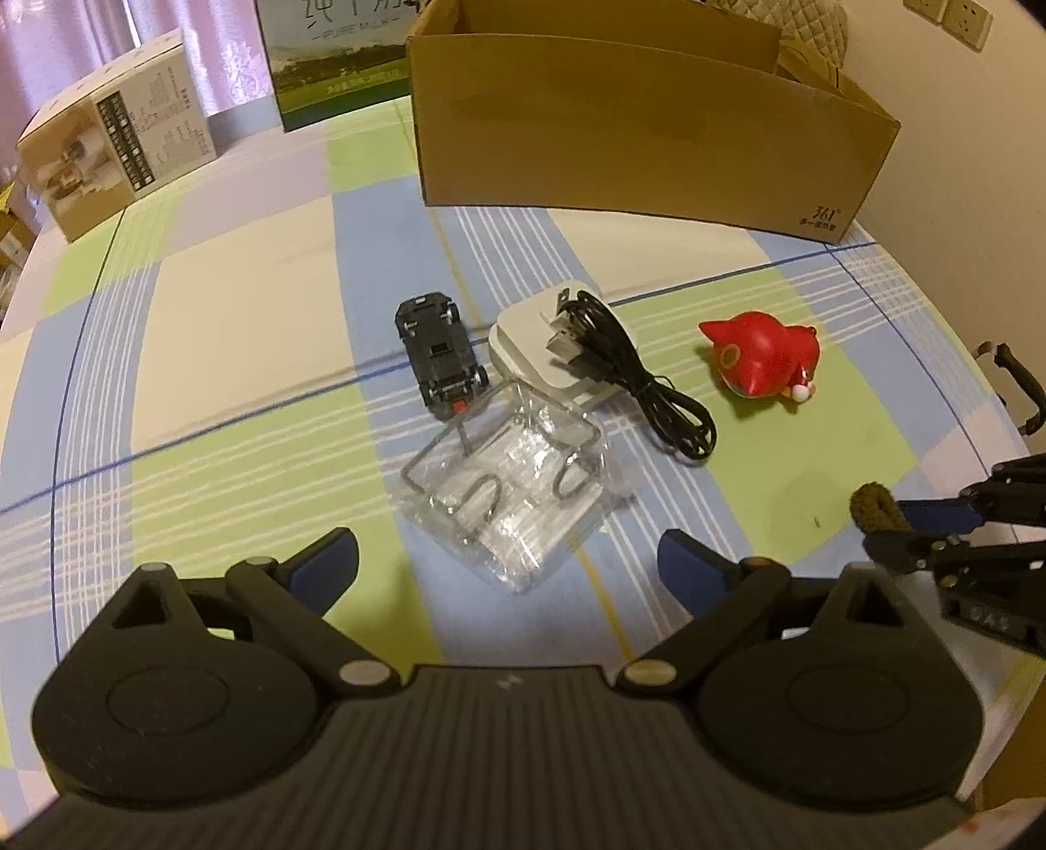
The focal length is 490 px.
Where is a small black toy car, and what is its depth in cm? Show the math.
Pixel: (448, 376)
Edges: (411, 366), (468, 340)
Span in pixels = sqrt((468 - 411)^2 + (366 - 340)^2) = 63 px
Physical span ≈ 3.0 cm
Depth = focal length * physical span / span in pixels = 490 * 3.0 / 63 = 23.3 cm
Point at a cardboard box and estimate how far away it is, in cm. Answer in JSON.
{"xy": [662, 107], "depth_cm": 23.6}
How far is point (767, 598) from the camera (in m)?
0.077
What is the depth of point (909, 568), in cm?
16.3
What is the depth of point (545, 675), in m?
0.061
